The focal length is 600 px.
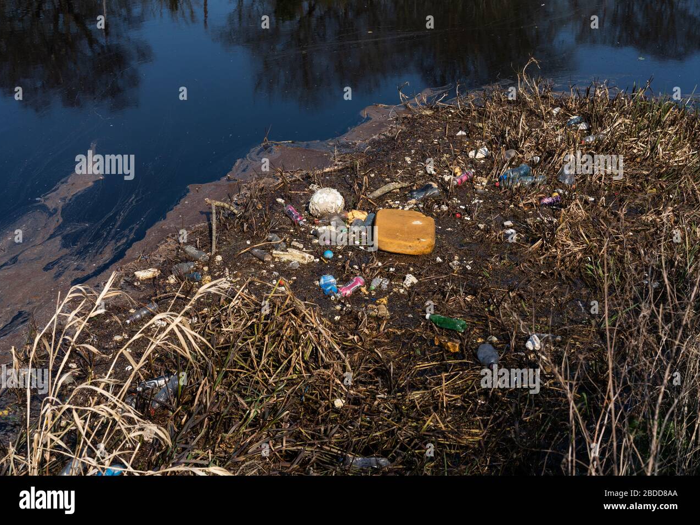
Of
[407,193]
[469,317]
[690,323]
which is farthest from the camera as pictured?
[407,193]

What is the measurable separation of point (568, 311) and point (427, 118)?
2.79 meters

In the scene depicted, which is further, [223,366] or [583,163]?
[583,163]

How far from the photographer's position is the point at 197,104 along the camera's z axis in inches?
235

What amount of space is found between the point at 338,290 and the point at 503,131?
7.84 ft

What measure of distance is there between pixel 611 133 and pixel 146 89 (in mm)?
4553

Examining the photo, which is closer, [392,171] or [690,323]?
[690,323]

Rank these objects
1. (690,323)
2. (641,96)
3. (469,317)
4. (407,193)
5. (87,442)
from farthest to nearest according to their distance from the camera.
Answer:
(641,96)
(407,193)
(469,317)
(690,323)
(87,442)

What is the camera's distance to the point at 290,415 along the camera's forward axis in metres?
2.65

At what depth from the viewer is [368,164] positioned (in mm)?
4907

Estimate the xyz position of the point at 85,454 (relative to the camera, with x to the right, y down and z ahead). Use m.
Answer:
(-0.89, 0.65, 2.02)

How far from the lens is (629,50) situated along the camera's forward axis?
24.5 feet

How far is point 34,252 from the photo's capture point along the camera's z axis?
12.7 ft

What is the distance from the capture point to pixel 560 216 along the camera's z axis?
3.84 meters

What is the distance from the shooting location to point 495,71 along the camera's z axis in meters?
6.77

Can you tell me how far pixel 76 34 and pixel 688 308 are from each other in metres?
7.92

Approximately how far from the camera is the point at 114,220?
4230 mm

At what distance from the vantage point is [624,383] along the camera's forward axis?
2732mm

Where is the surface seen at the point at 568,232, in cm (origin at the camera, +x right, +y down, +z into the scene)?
(138, -19, 378)

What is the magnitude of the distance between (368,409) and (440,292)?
1.03 m

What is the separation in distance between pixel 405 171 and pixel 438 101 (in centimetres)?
136

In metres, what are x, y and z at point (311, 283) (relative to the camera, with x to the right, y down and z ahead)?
(-0.23, 0.13, 3.57)

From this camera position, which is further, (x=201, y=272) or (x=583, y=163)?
(x=583, y=163)
